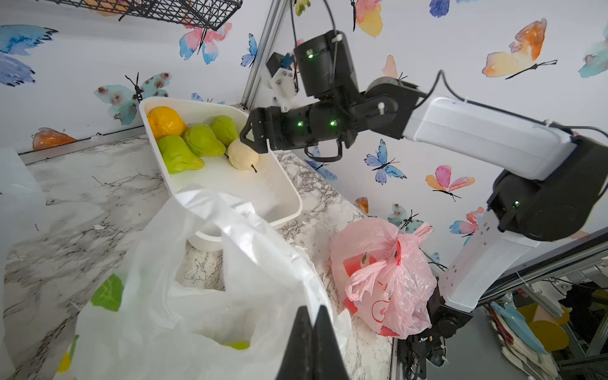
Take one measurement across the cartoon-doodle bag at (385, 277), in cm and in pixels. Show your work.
Actual size ≈ 19.6 cm
Edges: (335, 282), (432, 274)
Size in the image = sqrt((432 - 335)^2 + (282 - 274)^2) = 97 px
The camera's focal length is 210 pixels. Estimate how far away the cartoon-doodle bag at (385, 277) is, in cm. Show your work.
Depth = focal length * actual size / size in the image = 210 * 19.6 / 97 = 42.4 cm
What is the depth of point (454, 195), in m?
0.65
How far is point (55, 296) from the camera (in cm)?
26.3
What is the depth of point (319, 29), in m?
0.61
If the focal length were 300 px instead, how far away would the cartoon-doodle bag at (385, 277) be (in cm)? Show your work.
Depth = focal length * actual size / size in the image = 300 * 19.6 / 97 = 60.6 cm
